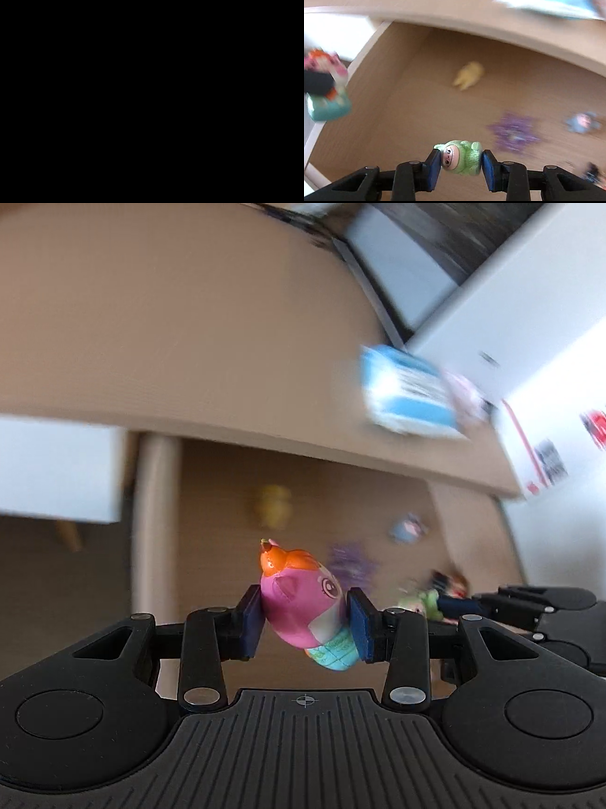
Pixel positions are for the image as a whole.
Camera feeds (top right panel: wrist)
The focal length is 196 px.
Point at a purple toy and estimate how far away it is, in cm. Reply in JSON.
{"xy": [513, 131], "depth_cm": 26.4}
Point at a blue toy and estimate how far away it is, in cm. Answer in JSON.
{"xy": [583, 123], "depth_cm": 25.2}
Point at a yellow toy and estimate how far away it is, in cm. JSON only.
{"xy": [469, 79], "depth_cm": 29.5}
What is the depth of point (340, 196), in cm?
5.7
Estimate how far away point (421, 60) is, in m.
0.326
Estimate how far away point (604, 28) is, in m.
0.208
